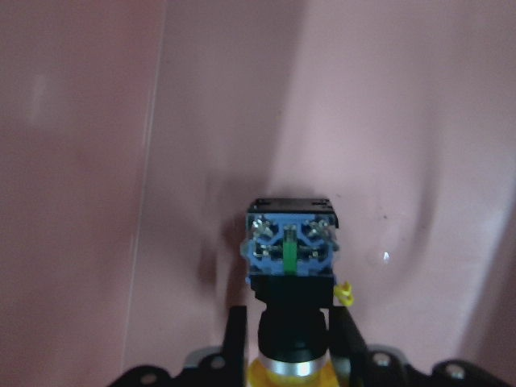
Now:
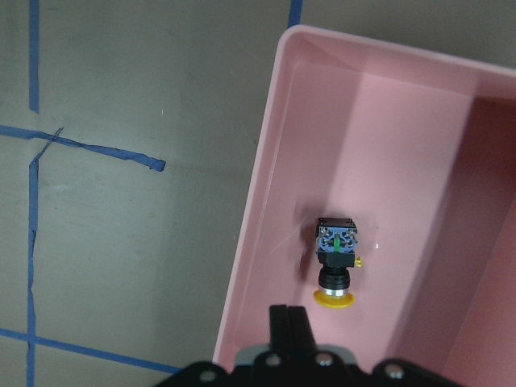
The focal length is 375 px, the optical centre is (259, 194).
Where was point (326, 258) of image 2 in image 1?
[267, 289]
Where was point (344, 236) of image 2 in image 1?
[308, 235]
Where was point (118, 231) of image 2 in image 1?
out of view
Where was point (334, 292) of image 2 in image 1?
[290, 367]
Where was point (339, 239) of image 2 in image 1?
[294, 243]
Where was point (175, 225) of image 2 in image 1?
out of view
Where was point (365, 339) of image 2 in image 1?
out of view
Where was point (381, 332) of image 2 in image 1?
out of view
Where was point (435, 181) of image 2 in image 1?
[513, 105]
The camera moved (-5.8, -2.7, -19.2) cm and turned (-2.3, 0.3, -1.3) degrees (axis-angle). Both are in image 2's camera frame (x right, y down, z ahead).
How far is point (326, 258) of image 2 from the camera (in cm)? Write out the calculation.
In image 1: (267, 289)
Lens distortion: small
Corrected for the turn = (267, 289) rotated by (2.3, -0.3, 1.3) degrees = (263, 273)
Shift in x = 263 - 326 = -63 px
Pixels from centre = 263 - 259 = 4 px
Depth = (focal length × move right - pixels from centre × move ahead) / shift = (375 × (-5.8) - 4 × (-19.2)) / (-63) = (-2175 - (-76.8)) / (-63) = -2098.2 / (-63) = 33.3 cm
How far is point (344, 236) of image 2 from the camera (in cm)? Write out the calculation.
In image 1: (308, 235)
Lens distortion: small
Corrected for the turn = (308, 235) rotated by (2.3, -0.3, 1.3) degrees = (305, 221)
Shift in x = 305 - 344 = -39 px
Pixels from centre = 305 - 259 = 46 px
Depth = (focal length × move right - pixels from centre × move ahead) / shift = (375 × (-5.8) - 46 × (-19.2)) / (-39) = (-2175 - (-883.2)) / (-39) = -1291.8 / (-39) = 33.1 cm
